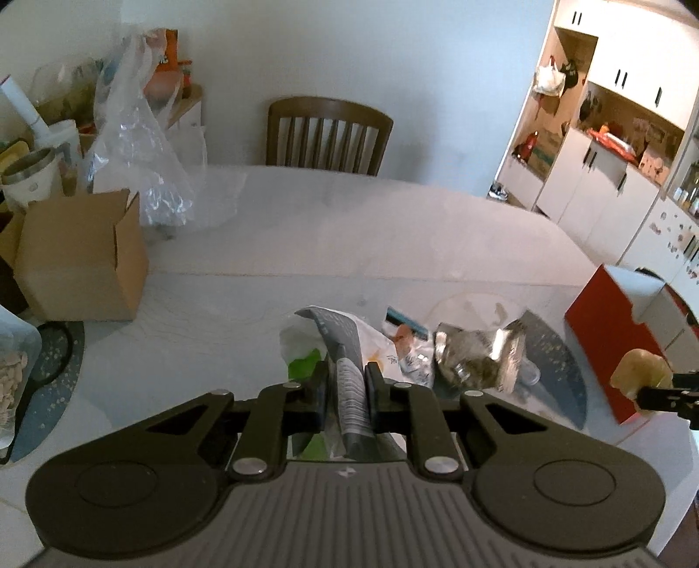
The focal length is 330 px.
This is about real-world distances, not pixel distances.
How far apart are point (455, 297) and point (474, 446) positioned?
33.9cm

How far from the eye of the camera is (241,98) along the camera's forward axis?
0.932 metres

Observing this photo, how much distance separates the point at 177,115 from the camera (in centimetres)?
70.0

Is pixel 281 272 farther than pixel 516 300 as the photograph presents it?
No

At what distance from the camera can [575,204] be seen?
198.4 centimetres

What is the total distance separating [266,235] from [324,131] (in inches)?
33.62

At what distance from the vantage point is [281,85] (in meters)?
0.933

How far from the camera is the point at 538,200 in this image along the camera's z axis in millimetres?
2379

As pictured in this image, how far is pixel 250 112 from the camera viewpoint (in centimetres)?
97.6

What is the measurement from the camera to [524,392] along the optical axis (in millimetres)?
302

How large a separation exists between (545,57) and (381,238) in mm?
3111

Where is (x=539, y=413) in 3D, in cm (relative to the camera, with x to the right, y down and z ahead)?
(19.9, 13.0, 28.3)

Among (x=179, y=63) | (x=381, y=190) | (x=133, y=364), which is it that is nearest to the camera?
(x=133, y=364)

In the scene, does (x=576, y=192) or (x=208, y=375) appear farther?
(x=576, y=192)

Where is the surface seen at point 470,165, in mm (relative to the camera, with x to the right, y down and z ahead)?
(528, -551, 1290)

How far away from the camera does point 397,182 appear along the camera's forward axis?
606 millimetres

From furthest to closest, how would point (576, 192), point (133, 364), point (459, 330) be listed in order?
point (576, 192) → point (459, 330) → point (133, 364)

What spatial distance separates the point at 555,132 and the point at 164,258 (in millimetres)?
2979

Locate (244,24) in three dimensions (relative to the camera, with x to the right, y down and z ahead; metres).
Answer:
(-0.346, -0.862, 0.745)

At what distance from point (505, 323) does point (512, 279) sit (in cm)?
11.3

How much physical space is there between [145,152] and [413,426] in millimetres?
359

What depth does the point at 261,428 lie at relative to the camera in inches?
2.80

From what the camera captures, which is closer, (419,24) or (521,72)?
(419,24)
